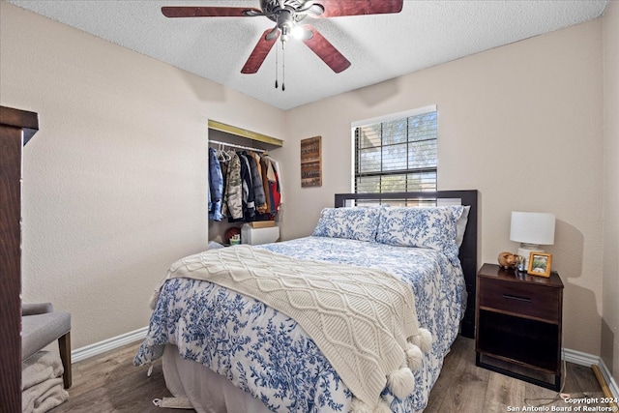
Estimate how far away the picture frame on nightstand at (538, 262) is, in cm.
192.3
